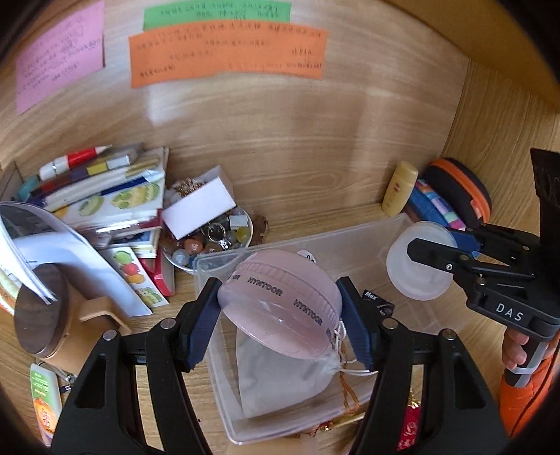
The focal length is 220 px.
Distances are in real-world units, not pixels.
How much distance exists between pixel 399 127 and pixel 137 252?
39.0 centimetres

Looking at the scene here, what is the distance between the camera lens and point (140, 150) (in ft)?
0.600

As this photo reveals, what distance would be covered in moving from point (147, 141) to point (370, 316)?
25.7cm

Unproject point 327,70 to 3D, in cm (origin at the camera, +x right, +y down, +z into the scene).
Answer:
(5.5, -18.3, 20.0)

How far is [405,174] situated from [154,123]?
1.199 feet

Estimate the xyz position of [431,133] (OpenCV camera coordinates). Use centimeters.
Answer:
(29.0, -17.9, 30.8)

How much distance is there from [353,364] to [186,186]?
268 mm

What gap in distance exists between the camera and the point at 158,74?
0.148 meters

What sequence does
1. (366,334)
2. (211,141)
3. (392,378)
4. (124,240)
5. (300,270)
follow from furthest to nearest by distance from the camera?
(211,141) > (124,240) > (300,270) > (366,334) > (392,378)

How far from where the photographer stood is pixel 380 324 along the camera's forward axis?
2.83 inches

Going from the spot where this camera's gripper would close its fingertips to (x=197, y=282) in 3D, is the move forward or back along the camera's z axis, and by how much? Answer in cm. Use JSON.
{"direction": "forward", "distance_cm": 3.9}

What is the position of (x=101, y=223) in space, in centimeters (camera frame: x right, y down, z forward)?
(-13.6, -0.2, 12.2)

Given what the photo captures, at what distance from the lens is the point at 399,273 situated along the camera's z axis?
16.3 centimetres

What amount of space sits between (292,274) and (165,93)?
0.214 meters

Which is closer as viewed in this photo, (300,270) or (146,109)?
(300,270)

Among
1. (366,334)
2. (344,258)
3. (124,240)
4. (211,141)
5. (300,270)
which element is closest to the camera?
(366,334)

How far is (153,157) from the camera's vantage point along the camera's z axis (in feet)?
0.580

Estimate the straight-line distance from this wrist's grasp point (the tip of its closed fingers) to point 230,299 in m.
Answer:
0.047

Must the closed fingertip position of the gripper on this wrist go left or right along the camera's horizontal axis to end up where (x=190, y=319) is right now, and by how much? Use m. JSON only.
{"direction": "left", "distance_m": 0.036}

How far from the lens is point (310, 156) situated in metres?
0.281

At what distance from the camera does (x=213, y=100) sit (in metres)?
0.192

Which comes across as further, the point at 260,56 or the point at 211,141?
the point at 211,141

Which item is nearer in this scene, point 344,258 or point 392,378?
point 392,378

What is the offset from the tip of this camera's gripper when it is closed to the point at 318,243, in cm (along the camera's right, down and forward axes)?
(4.0, -1.8, 8.9)

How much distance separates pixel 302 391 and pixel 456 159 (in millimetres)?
473

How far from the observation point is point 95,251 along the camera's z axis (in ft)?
0.392

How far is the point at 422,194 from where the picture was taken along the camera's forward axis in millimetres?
317
